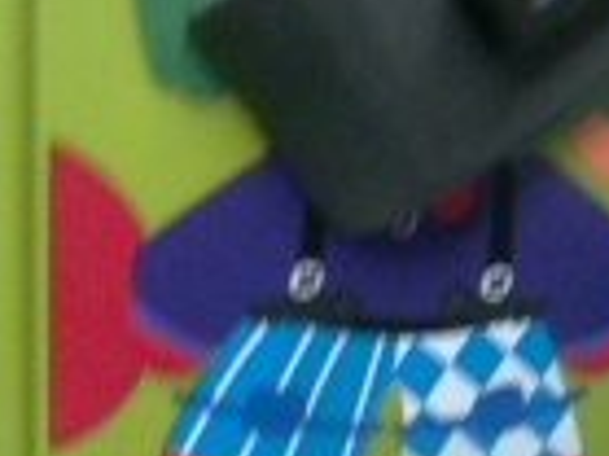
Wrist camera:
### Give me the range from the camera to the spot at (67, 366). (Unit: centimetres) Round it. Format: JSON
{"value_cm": 8}

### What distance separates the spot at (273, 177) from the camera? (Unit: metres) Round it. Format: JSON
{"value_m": 0.08}

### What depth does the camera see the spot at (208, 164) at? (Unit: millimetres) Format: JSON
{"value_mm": 75}

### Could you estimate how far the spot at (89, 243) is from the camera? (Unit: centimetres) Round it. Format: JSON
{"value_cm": 7}

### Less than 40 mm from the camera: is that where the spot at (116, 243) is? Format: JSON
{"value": false}

